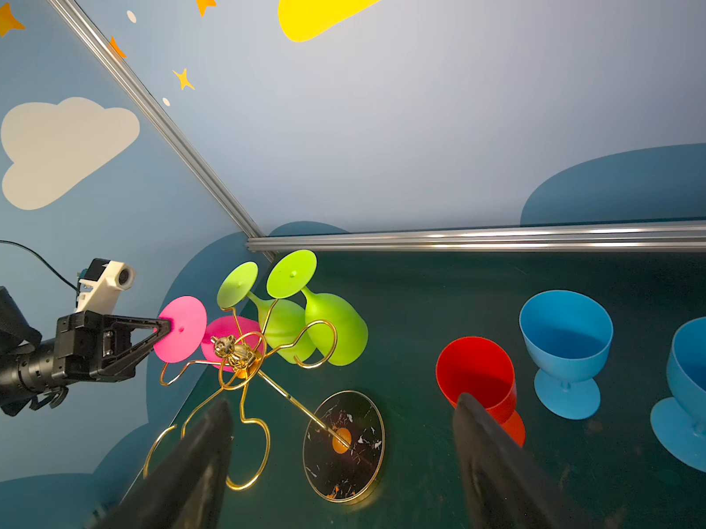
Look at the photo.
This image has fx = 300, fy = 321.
In terms of distance from the camera, by what margin does the surface at [399, 272] exceed the surface at [598, 161] in meters? Number only.
Answer:
0.263
Would the surface at [673, 98] be more than 0.18 m from the camera in this shot? (Y/N)
Answer:
Y
In this picture, how far from the camera is the surface at [674, 252] in meters? Number only.
Answer:
0.500
